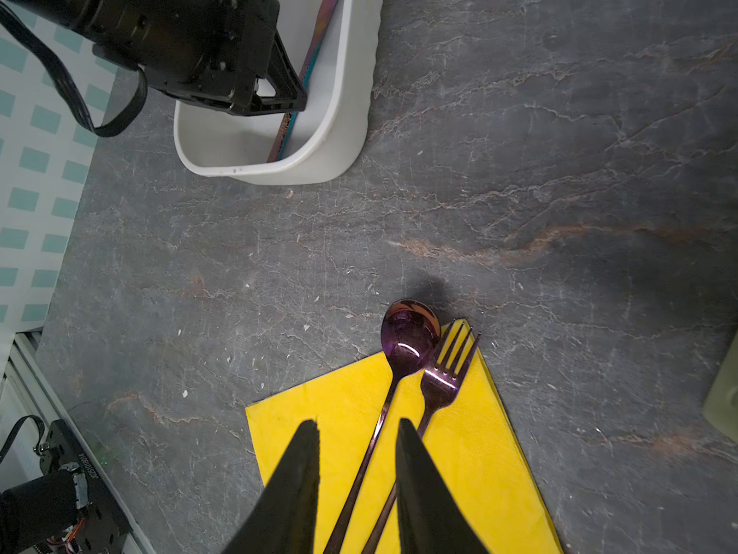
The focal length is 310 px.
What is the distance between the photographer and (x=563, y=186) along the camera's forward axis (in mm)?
189

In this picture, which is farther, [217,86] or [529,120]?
[529,120]

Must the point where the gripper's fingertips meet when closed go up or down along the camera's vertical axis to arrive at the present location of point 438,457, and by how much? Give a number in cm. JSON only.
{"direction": "down", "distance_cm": 6.3}

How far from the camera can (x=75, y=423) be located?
0.41 m

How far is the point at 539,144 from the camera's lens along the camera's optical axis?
0.20 meters

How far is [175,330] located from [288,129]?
23.4 cm

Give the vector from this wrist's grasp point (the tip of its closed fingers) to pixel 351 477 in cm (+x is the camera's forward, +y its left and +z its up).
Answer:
(13.7, 0.9, -9.1)

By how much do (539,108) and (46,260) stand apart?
0.73 m

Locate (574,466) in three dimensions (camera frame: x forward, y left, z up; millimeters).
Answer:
(181, -114, -98)

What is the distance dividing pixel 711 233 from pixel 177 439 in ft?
1.44

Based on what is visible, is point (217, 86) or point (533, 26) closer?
point (217, 86)

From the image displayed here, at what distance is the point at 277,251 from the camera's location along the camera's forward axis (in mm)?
278

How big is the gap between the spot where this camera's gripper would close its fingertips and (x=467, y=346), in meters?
0.13

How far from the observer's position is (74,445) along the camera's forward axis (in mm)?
392

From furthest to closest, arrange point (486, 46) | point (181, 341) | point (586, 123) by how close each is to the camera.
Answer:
1. point (181, 341)
2. point (486, 46)
3. point (586, 123)

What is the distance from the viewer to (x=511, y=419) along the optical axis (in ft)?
0.64

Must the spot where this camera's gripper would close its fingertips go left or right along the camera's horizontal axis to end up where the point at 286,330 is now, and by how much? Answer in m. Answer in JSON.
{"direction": "left", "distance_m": 0.068}

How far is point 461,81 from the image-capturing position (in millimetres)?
217

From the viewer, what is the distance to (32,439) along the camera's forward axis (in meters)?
0.44

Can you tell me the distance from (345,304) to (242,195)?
0.15 m

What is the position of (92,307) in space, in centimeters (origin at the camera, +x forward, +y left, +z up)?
(40.8, 37.7, -3.8)

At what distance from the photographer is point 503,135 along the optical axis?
0.20 m

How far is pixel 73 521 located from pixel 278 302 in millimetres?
371

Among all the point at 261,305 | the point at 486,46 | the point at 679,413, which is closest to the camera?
the point at 679,413

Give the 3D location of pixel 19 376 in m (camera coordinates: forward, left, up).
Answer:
(0.488, 0.573, -0.152)

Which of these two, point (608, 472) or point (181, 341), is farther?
point (181, 341)

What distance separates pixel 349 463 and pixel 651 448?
0.18 metres
